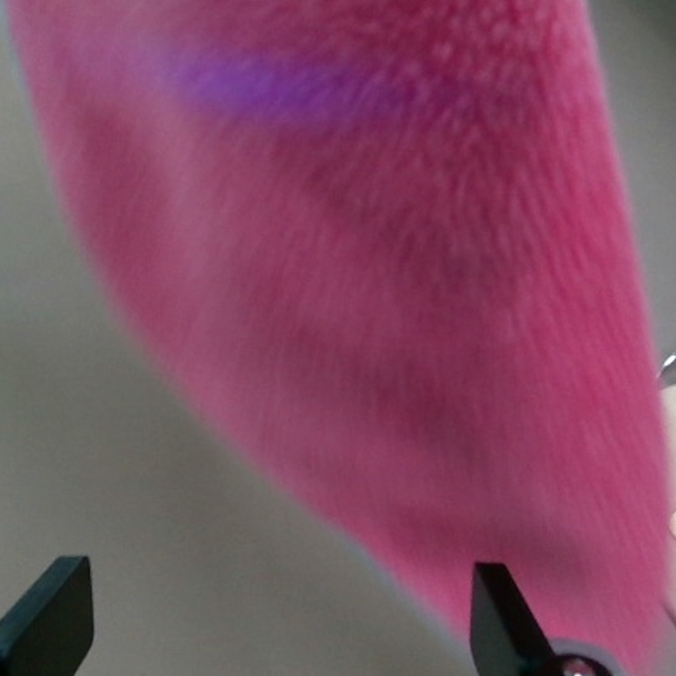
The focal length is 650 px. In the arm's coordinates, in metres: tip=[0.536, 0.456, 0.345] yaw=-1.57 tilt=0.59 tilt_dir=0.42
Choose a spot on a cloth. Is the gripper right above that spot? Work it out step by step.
Cloth: pixel (344, 237)
Spot straight below the gripper: (439, 603)
Gap right in the picture ~ 0.027 m, after correcting for the viewing angle (in raw pixels, the point is left of the landing spot)
Gap up in the picture ~ 0.070 m
Picture right, in the arm's axes = (cos(yaw), sin(yaw)) = (cos(-1.57), sin(-1.57)) = (0.001, -1.000)
Picture up, in the arm's axes = (-sin(yaw), cos(yaw)) = (1.000, 0.001)
Move = gap right * picture right + gap up * picture up = 0.027 * (0.001, -1.000) + 0.070 * (1.000, 0.001) = (0.070, -0.027) m
Target = tip + move = (0.536, 0.456) + (0.070, -0.027) = (0.606, 0.429) m
Distance to move = sqrt(0.070**2 + (-0.027)**2) = 0.075 m
Lined up (within 0.02 m)? 0.075 >= 0.02, so no
